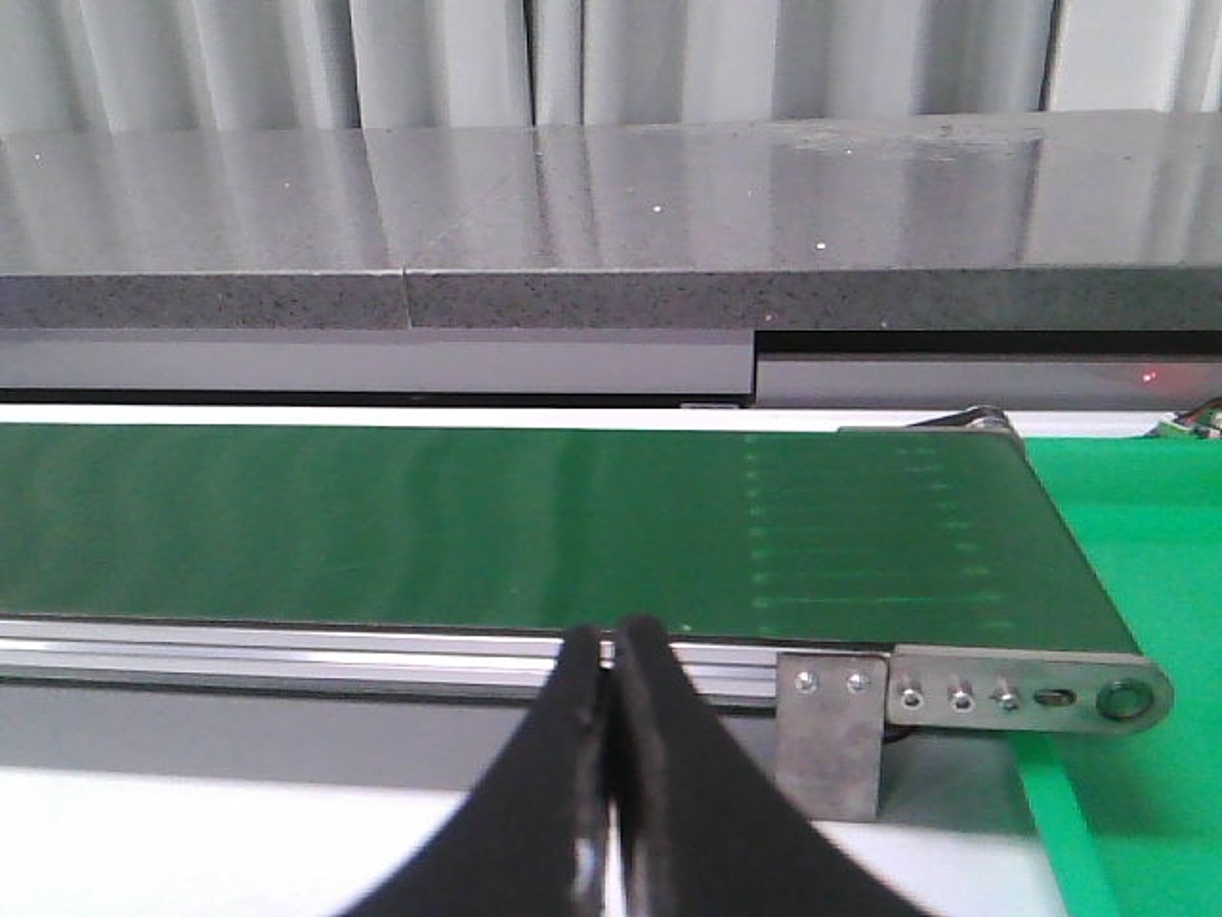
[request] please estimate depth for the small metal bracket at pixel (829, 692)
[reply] approx. 29.3 centimetres
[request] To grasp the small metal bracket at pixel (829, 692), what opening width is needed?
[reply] approx. 3.2 centimetres
